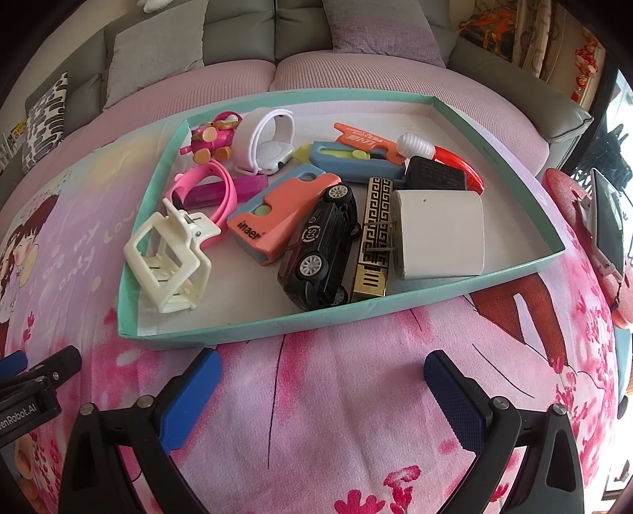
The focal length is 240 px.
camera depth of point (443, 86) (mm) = 361
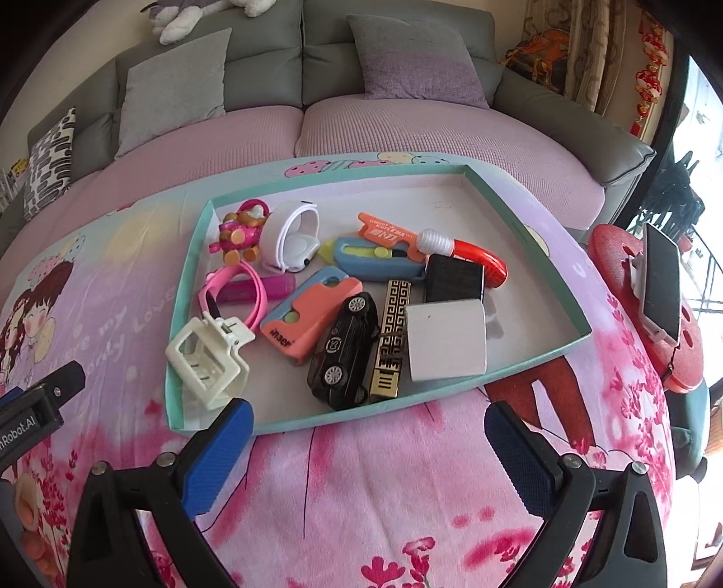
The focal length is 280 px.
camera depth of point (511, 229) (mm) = 228
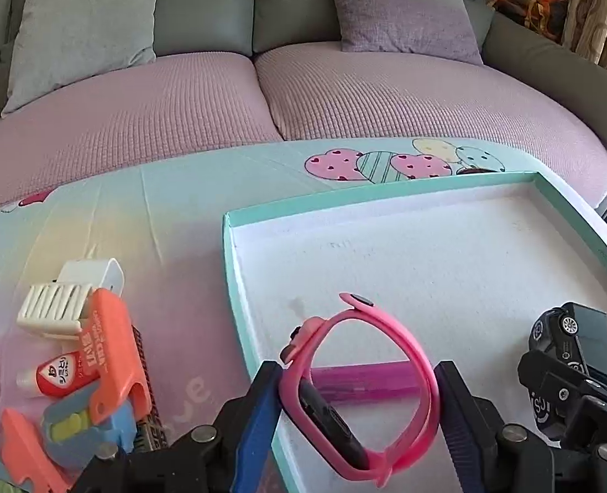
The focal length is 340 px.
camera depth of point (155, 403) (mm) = 157
